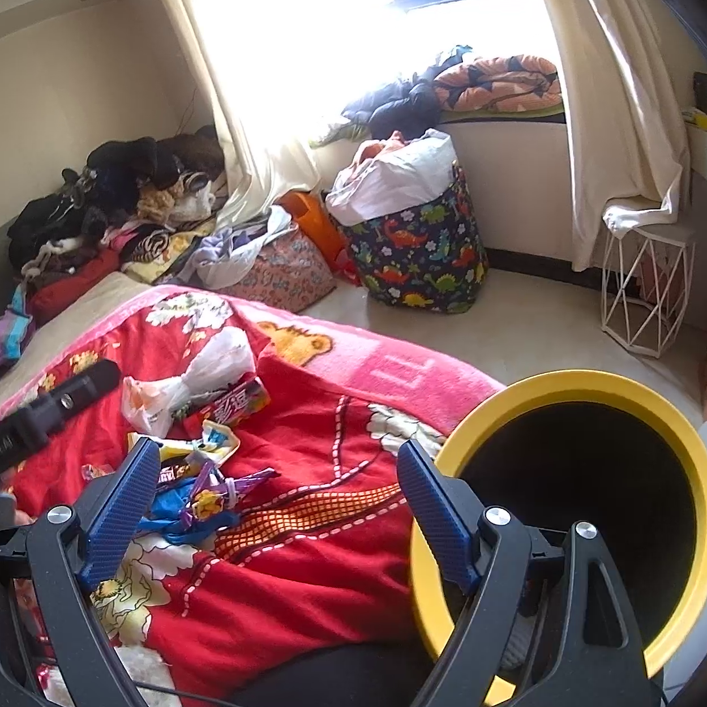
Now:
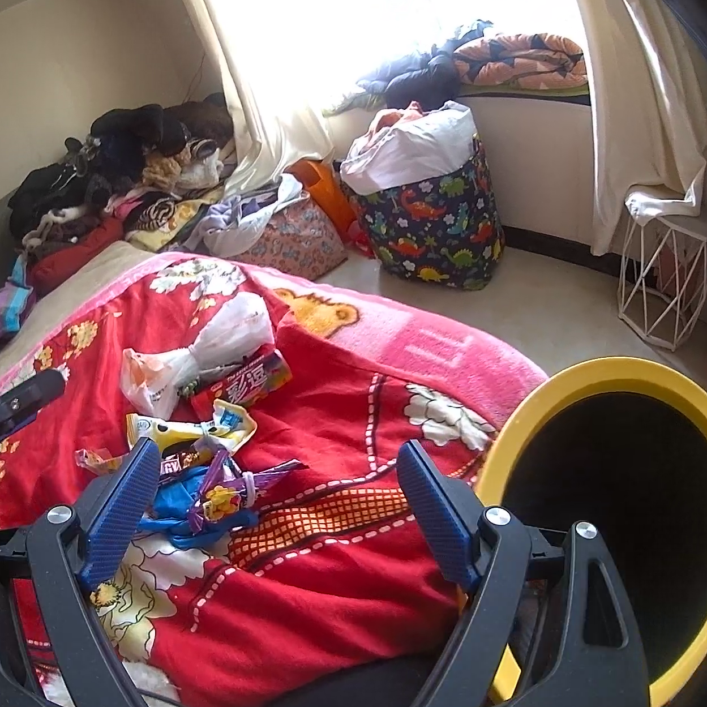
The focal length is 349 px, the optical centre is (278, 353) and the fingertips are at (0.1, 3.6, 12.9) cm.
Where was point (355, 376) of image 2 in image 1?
[325, 399]
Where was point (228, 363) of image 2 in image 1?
[215, 389]
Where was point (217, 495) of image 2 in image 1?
[204, 497]
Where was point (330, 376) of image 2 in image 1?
[304, 399]
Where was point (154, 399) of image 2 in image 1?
[152, 421]
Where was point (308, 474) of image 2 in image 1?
[282, 481]
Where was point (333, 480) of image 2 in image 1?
[303, 486]
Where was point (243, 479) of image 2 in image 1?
[226, 484]
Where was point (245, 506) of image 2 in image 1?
[228, 507]
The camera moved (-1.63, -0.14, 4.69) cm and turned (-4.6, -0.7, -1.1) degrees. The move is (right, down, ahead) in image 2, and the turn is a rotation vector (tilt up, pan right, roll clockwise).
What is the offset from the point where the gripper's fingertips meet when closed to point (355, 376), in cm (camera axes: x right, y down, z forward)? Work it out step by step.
Same point in image 1: (325, 399)
Lens distortion: small
Without the rotation = (325, 399) rotated by (4.6, 0.7, 1.1) degrees = (328, 372)
Shift in x = 328 − 355 = -27 px
Pixels from centre = 328 − 278 = 50 px
Depth = (focal length × move right − pixels from centre × move ahead) / shift = (349 × (-1.63) − 50 × 4.69) / (-27) = (-568.87 − 234.5) / (-27) = -803.37 / (-27) = 29.8 cm
Right of the camera ≈ 6.7 cm
Down from the camera ≈ 2.1 cm
From the fingertips = (right, down, depth) − fingertips = (6.7, 2.1, 29.8) − (0.1, 3.6, 12.9) = (6.6, -1.5, 16.9) cm
Between the fingers? no
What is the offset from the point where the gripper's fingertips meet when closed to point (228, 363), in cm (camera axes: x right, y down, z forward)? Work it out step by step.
Same point in image 1: (215, 389)
Lens distortion: small
Without the rotation = (215, 389) rotated by (4.6, 0.7, 1.1) degrees = (219, 360)
Shift in x = 219 − 228 = -9 px, too small to triangulate
Estimated depth ≈ 31.5 cm
Right of the camera = (x − centre x) × depth / focal length = (228 − 278) × 31.5 / 349 = -4.5 cm
Down from the camera = (y − centre y) × depth / focal length = (363 − 353) × 31.5 / 349 = 0.9 cm
From the fingertips = (right, down, depth) − fingertips = (-4.5, 0.9, 31.5) − (0.1, 3.6, 12.9) = (-4.6, -2.7, 18.6) cm
Between the fingers? no
